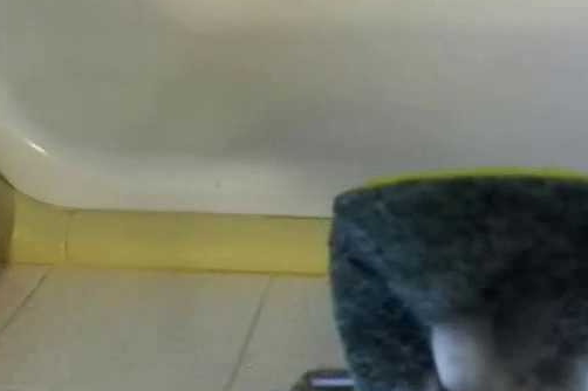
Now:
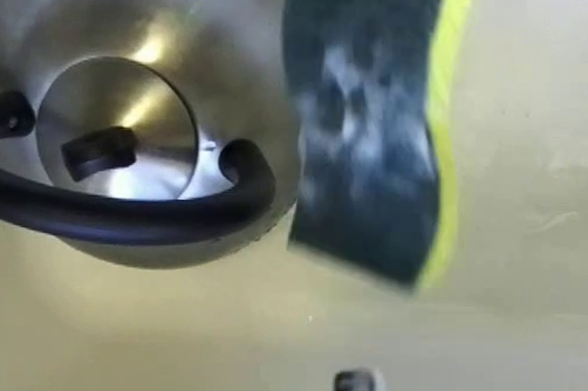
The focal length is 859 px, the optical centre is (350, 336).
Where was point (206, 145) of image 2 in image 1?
out of view
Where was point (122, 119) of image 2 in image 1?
out of view
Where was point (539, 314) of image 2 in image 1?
out of view
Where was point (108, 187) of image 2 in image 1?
out of view
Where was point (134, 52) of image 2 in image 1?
out of view
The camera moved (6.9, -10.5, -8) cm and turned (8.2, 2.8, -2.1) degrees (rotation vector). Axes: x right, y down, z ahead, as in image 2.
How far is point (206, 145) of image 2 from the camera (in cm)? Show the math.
Match in image 1: out of view, so can't triangulate
Depth by eye: about 41.1 cm
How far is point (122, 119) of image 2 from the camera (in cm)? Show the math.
Match in image 1: out of view, so can't triangulate
Depth by eye: about 39.5 cm
